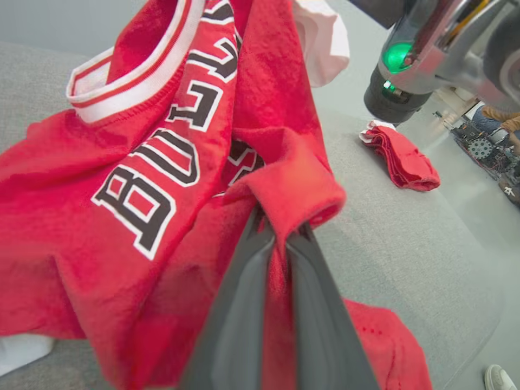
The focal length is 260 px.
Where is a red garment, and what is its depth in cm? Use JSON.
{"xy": [413, 172], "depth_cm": 43.9}
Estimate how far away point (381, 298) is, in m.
0.281
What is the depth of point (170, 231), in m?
0.120
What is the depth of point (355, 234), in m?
0.314
